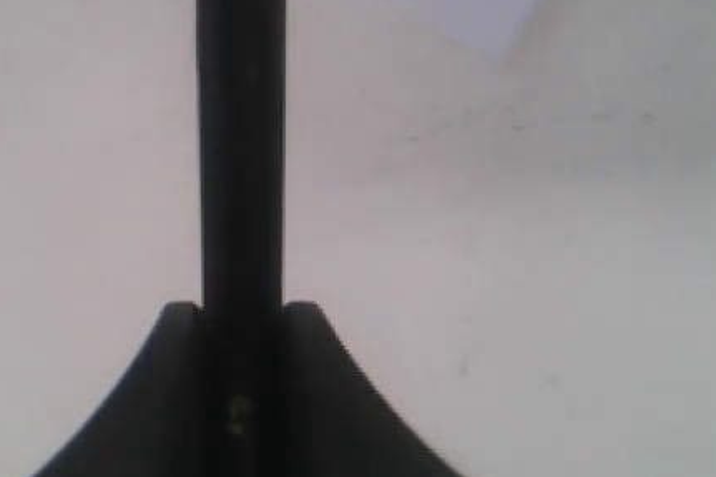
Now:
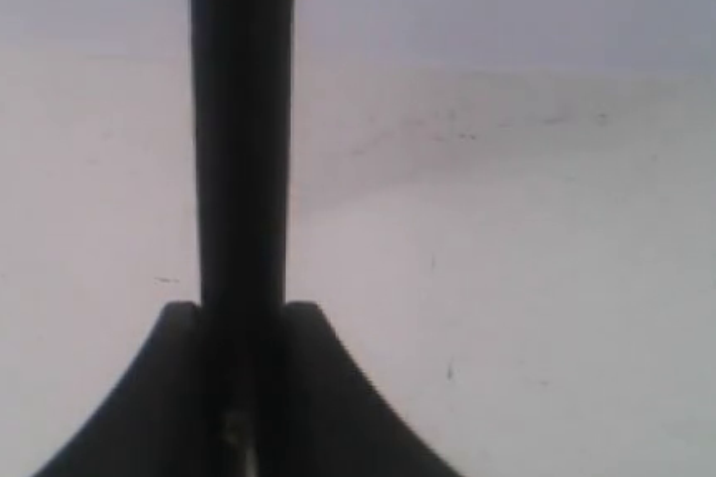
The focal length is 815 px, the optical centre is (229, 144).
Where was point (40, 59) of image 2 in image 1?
[122, 34]
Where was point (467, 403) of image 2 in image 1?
[473, 400]
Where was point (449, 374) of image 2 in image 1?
[459, 370]
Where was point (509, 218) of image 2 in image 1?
[539, 211]
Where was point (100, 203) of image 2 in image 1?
[148, 178]
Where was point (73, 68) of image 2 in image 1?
[152, 45]
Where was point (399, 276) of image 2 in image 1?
[427, 266]
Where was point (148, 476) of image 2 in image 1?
on the gripper
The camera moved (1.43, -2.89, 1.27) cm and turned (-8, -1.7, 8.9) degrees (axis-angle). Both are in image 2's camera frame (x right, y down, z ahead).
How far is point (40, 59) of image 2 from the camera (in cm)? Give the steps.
Match in image 1: (122, 34)
Lens distortion: small
Corrected for the turn = (122, 34) rotated by (8, 1.7, -8.9) degrees = (119, -67)
Shift in y = -67 - 59 = -126 px
Pixels from centre = -67 - 144 = -211 px
Depth = (focal length · move down - pixels from centre · move ahead) / shift = (815 · (-2.89) - (-211) · 1.27) / (-126) = (-2355.35 - (-267.97)) / (-126) = -2087.38 / (-126) = 16.6 cm
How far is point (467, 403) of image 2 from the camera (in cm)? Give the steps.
Match in image 1: (473, 400)
Lens distortion: small
Corrected for the turn = (473, 400) rotated by (8, 1.7, -8.9) degrees = (519, 241)
Shift in y = 241 - 403 = -162 px
Pixels from centre = 241 - 144 = 97 px
Depth = (focal length · move down - pixels from centre · move ahead) / shift = (815 · (-2.89) - 97 · 1.27) / (-162) = (-2355.35 - 123.19) / (-162) = -2478.54 / (-162) = 15.3 cm
